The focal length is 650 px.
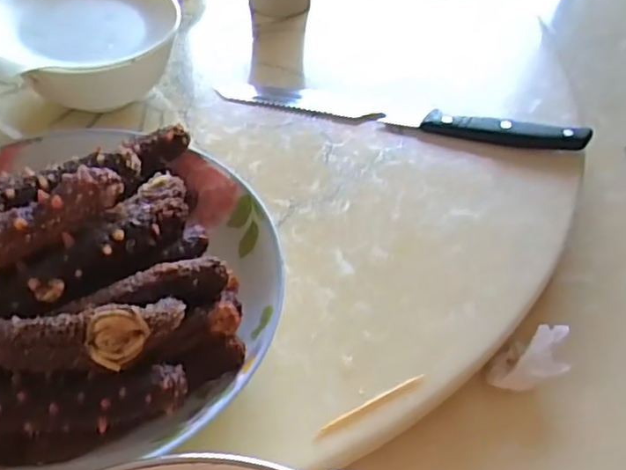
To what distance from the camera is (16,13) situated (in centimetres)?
38.0

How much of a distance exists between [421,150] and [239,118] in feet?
0.39

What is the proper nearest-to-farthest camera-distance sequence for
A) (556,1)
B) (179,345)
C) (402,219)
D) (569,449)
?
(179,345) → (569,449) → (402,219) → (556,1)

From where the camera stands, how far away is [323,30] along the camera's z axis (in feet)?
1.97

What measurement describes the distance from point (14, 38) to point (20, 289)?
0.18 m

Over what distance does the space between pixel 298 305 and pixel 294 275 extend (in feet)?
0.06

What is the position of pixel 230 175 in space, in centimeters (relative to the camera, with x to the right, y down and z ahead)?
(-4.3, -3.1, 33.4)

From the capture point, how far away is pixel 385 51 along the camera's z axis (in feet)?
1.87

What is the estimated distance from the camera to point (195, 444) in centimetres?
28.6

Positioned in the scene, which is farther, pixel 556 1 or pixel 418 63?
pixel 556 1

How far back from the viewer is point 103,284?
10.44 inches

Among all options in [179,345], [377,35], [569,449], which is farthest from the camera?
[377,35]

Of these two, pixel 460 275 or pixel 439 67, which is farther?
pixel 439 67

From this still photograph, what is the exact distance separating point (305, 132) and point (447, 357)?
0.17 meters

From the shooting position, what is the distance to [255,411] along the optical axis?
0.30 meters

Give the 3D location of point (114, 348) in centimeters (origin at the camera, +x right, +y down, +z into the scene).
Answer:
(-7.7, 4.4, 24.4)

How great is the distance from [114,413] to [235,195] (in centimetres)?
13.1

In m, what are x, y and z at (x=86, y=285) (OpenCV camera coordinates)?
(-0.094, 0.021, 0.263)

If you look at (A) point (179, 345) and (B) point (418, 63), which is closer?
(A) point (179, 345)

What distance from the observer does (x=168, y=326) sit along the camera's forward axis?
0.26 m

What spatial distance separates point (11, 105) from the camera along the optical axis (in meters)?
0.42

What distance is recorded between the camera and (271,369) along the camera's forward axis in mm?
309

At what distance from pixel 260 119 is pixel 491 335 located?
0.660 feet
